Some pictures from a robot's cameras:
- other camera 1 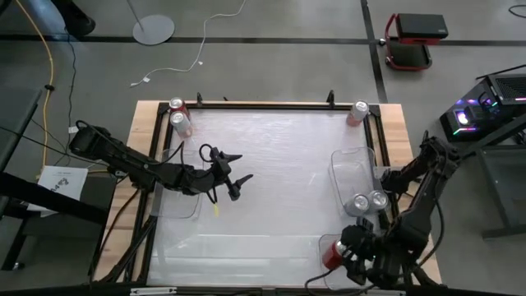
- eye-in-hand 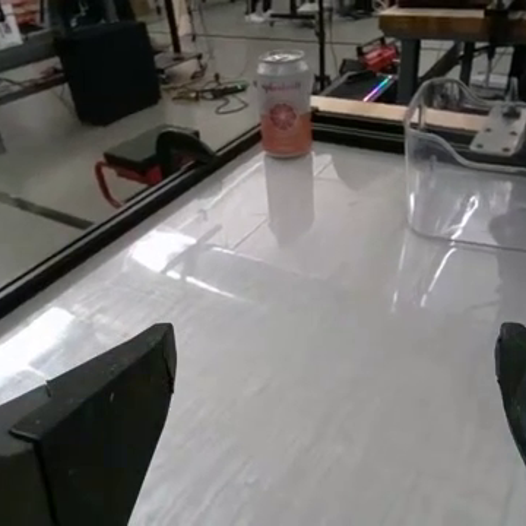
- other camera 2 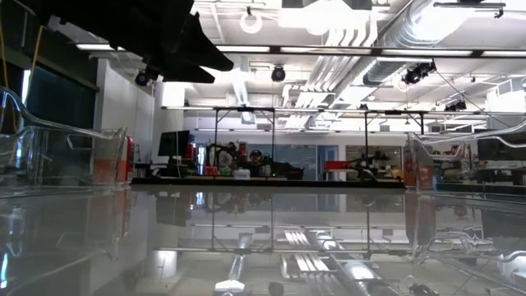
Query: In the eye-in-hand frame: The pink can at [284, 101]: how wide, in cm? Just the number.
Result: 6.7
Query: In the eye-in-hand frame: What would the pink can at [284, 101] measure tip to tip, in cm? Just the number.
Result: 13.1
